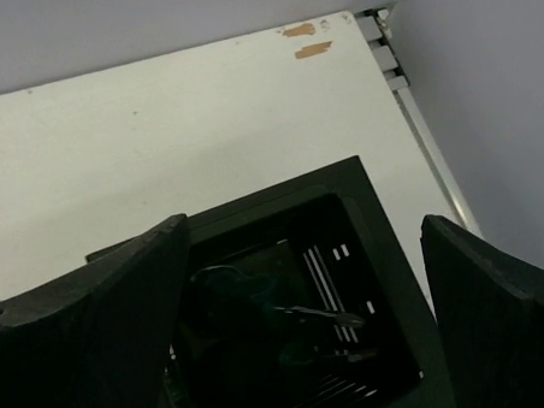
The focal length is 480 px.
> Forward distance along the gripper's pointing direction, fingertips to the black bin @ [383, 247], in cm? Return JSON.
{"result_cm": 1.2}
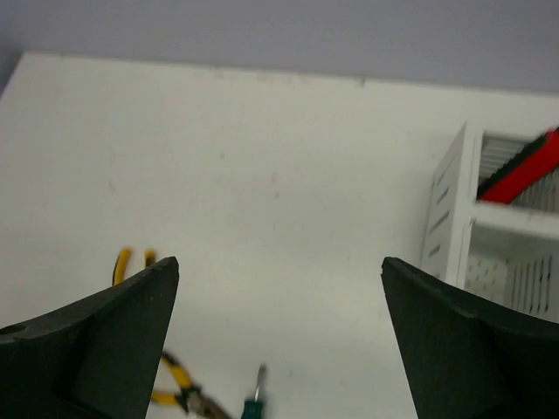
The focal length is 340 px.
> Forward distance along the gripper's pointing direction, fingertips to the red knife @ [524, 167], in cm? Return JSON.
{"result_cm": 16.3}
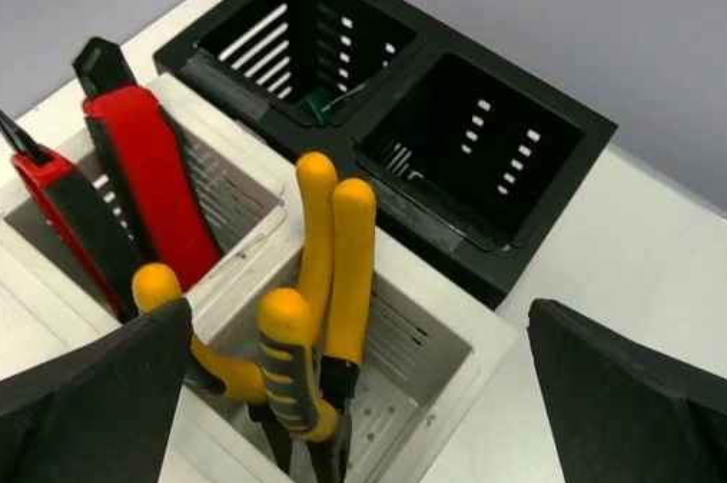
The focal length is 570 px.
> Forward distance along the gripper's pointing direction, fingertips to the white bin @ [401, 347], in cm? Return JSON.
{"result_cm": 4.7}
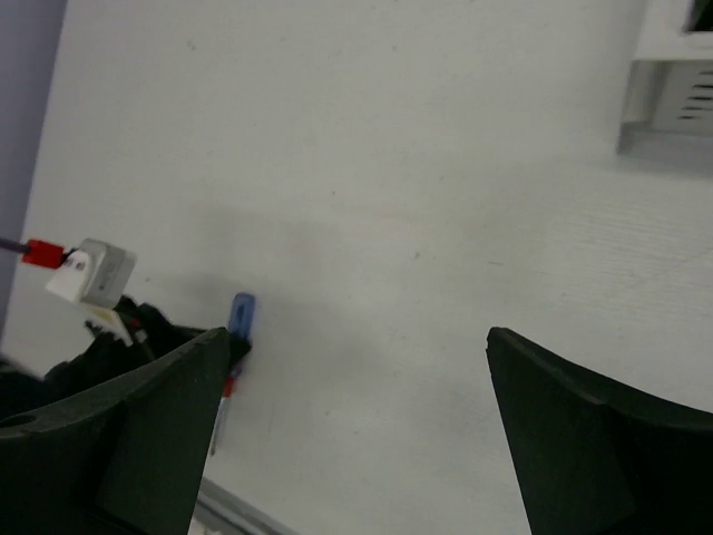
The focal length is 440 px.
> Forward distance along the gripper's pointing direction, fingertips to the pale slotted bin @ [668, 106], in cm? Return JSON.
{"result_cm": 13.1}
